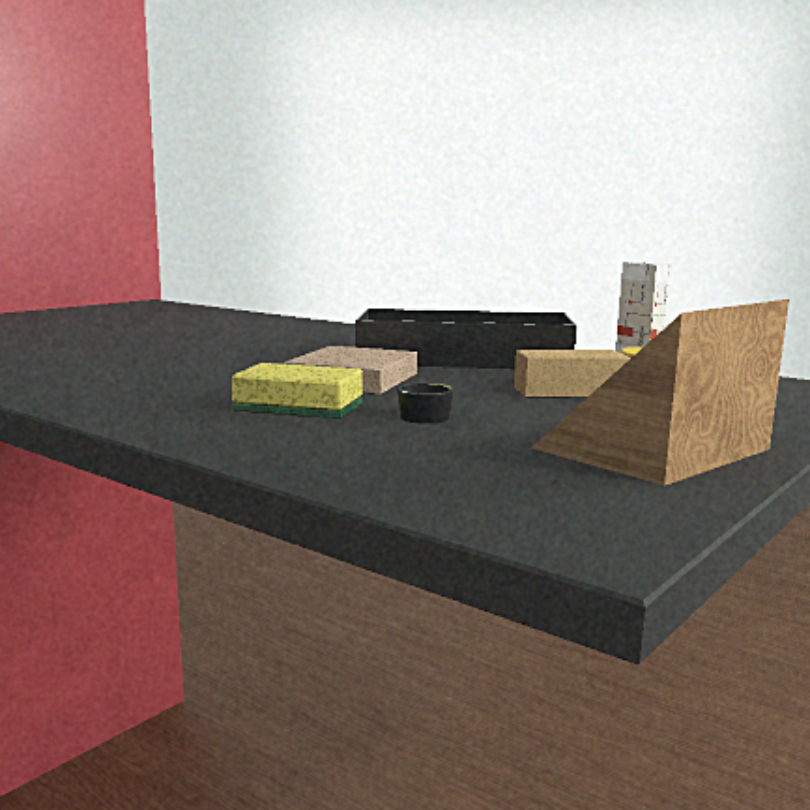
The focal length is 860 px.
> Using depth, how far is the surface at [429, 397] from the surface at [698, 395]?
~19.7 centimetres
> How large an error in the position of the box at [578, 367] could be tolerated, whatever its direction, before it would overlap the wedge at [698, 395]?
~8.4 centimetres
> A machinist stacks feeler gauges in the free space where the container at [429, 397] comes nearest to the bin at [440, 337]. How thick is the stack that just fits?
~19.6 centimetres
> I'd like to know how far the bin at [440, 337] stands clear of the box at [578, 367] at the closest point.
~8.1 centimetres
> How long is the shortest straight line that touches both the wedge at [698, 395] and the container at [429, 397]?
~8.7 centimetres
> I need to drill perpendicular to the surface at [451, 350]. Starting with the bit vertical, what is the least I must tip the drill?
~90 deg
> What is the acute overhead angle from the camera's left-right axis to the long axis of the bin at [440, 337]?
~4 deg
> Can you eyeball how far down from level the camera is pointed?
~13 deg
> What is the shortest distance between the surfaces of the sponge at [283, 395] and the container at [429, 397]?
~3.9 centimetres
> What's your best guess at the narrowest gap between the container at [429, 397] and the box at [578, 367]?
~9.6 centimetres
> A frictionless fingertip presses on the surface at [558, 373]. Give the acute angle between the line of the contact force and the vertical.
~90 deg
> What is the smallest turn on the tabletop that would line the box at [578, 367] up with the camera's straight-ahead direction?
~82 deg
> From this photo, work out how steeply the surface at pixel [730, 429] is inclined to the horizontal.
~90 deg
